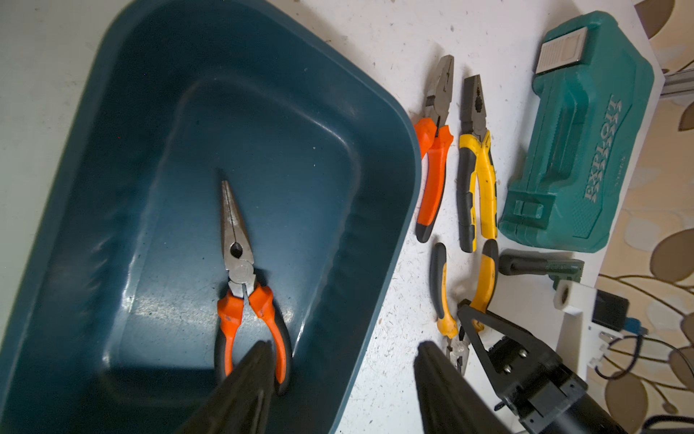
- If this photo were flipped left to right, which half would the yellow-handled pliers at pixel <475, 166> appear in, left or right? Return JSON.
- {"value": "left"}
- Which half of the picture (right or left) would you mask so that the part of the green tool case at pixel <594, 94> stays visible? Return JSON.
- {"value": "left"}
